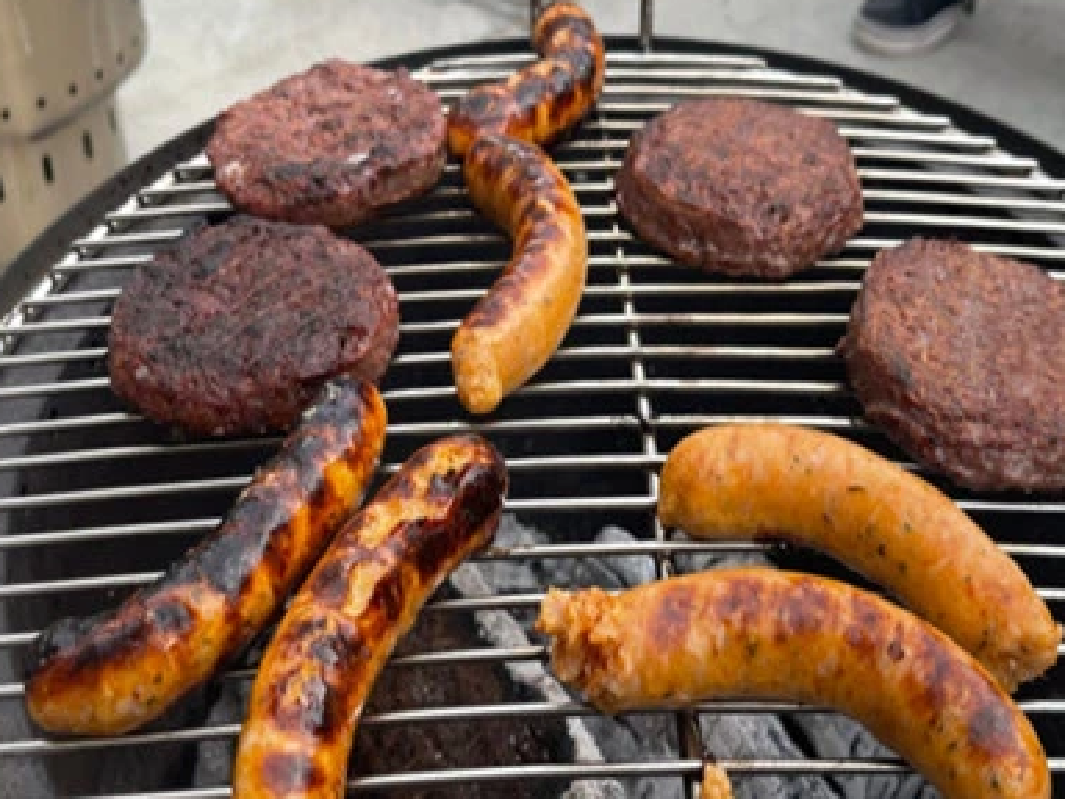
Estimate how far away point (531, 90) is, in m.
0.708
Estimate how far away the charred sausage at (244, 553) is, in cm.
49.4
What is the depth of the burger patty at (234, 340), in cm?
60.0
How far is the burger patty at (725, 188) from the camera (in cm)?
67.3
